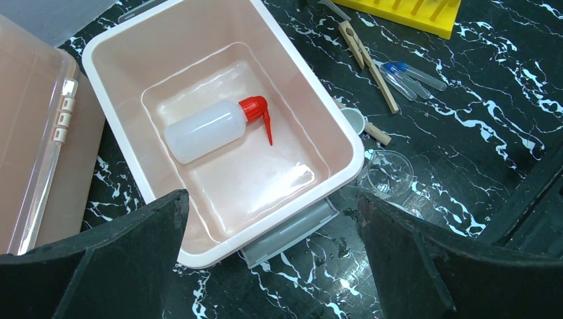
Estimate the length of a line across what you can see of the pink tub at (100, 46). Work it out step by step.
Actual size ≈ 21.2 cm
Edge pixels: (128, 165), (308, 65)
Size in the image = √((308 − 128)² + (165 − 65)²) = 206 px
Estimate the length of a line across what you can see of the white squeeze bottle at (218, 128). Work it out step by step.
Actual size ≈ 14.9 cm
Edge pixels: (166, 140), (269, 117)
Size in the image = √((269 − 166)² + (140 − 117)²) = 106 px
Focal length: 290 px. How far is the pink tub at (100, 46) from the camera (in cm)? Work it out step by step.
Depth = focal length × actual size ÷ size in the image = 290 × 21.2 ÷ 206 = 29.8 cm
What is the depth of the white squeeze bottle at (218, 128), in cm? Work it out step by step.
Depth = focal length × actual size ÷ size in the image = 290 × 14.9 ÷ 106 = 40.8 cm
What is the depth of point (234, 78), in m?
0.466
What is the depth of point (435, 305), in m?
0.077
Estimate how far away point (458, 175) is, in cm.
41.7
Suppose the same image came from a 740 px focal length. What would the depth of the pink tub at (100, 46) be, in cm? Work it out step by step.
Depth = focal length × actual size ÷ size in the image = 740 × 21.2 ÷ 206 = 76.2 cm
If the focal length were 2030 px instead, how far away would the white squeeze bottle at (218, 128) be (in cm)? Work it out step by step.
Depth = focal length × actual size ÷ size in the image = 2030 × 14.9 ÷ 106 = 285.3 cm
